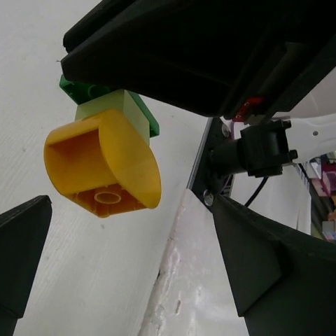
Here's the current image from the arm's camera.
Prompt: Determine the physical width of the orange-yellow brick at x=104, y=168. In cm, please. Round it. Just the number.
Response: 5

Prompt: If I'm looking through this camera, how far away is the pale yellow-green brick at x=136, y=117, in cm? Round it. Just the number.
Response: 14

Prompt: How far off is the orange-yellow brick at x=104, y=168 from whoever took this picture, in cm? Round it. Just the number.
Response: 11

